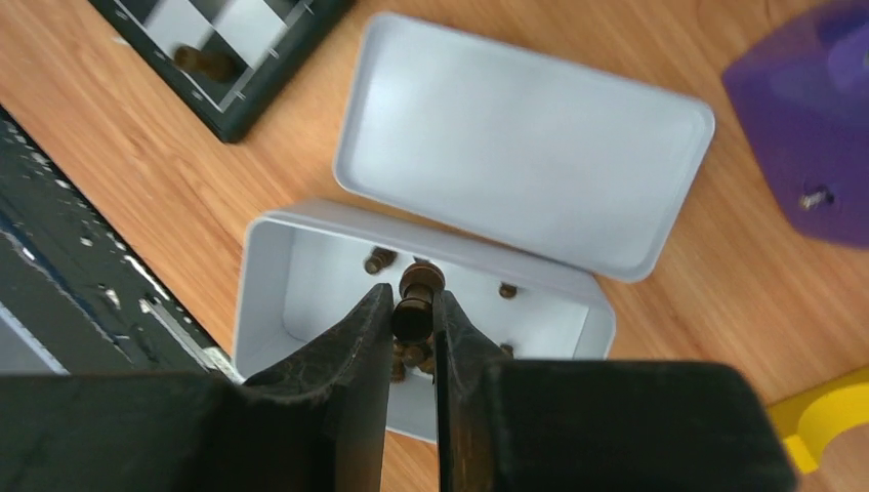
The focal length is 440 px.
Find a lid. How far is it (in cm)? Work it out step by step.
Position in the image: (520, 146)
Opposite edges: (351, 98), (684, 197)
Span in pixels = sqrt((684 - 351)**2 + (197 - 98)**2) = 347 px
Actual span ~ 19.3 cm
Distance from the camera = focal length * actual span / span in pixels = 440 * 19.3 / 347 = 24.5 cm
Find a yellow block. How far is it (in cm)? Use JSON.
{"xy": [828, 409], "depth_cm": 24.2}
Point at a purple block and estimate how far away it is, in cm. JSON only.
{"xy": [797, 81], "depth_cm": 17.8}
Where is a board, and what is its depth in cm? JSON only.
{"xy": [266, 33], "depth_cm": 24.3}
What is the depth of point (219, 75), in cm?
24.6
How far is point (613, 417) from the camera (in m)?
0.032
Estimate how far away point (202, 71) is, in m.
0.235
